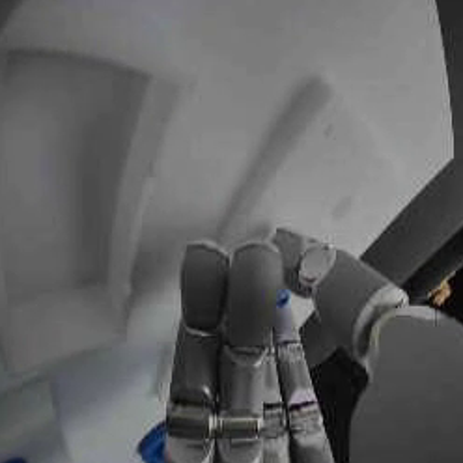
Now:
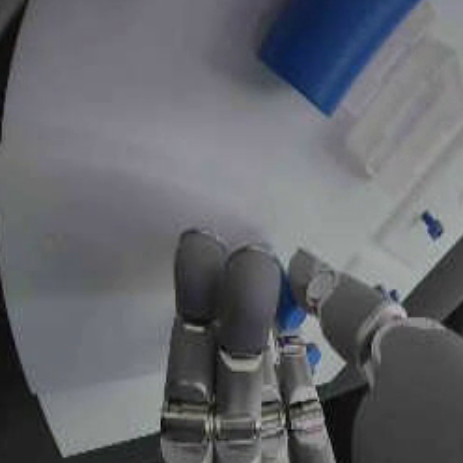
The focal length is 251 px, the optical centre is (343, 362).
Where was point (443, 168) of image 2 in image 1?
[264, 194]
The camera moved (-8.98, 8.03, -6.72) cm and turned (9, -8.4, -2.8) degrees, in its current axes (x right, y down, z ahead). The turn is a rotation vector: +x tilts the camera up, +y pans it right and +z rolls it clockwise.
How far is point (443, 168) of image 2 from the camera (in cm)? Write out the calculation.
In image 1: (264, 194)
Lens distortion: too large to triangulate
Estimated depth ≈ 16.0 cm
